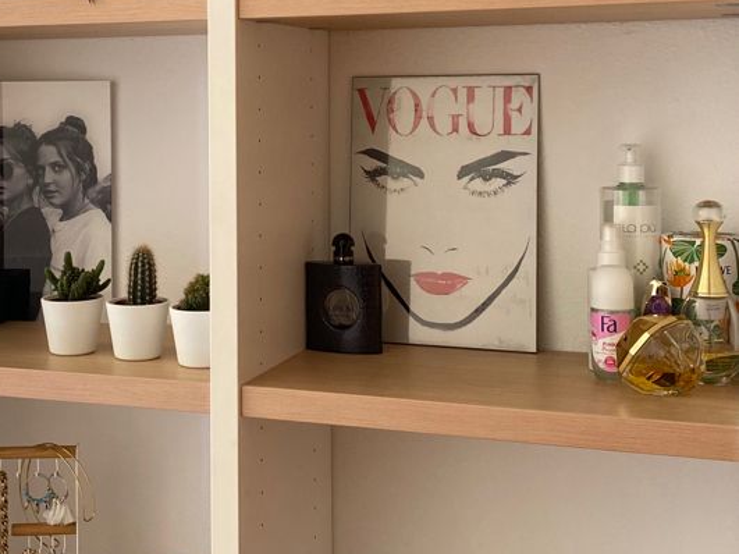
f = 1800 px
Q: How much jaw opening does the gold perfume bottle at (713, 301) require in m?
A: 0.04 m.
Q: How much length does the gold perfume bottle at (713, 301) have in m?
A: 0.18 m.
